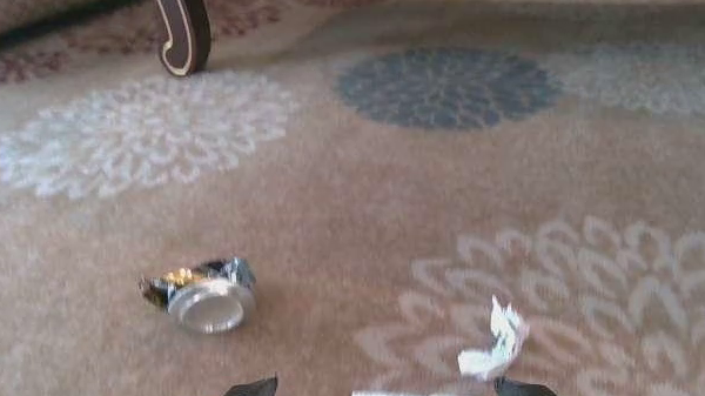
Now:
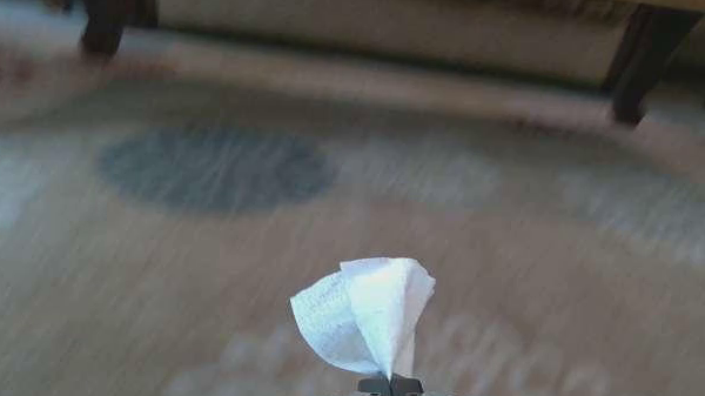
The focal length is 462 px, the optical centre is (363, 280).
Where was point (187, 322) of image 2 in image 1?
[423, 219]
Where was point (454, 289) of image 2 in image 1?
[691, 208]
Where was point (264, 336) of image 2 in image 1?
[490, 236]
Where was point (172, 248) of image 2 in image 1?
[405, 158]
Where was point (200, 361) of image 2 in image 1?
[435, 250]
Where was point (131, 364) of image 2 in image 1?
[381, 247]
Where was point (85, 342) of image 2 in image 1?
[345, 227]
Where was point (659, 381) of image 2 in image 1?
out of view
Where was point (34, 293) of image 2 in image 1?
[305, 189]
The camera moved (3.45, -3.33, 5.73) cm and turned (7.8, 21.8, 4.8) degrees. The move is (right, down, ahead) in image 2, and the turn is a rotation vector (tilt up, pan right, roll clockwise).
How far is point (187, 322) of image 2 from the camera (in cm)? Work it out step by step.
Match in image 1: (423, 219)
Lens distortion: small
With the camera's turn undone = (423, 219) rotated by (-7.8, -21.8, -4.8) degrees = (242, 285)
Parallax in x = 242 - 187 = 55 px
Pixels from centre = 242 - 363 = -121 px
Depth = (focal length × move right - pixels from centre × move ahead) / parallax = (462 × 3.45 - (-121) × 5.73) / 55 = (1593.9 - (-693.33)) / 55 = 2287.23 / 55 = 41.6 cm
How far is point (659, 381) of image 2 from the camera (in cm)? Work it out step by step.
Match in image 1: out of view, so can't triangulate
Estimated depth ≈ 42.9 cm
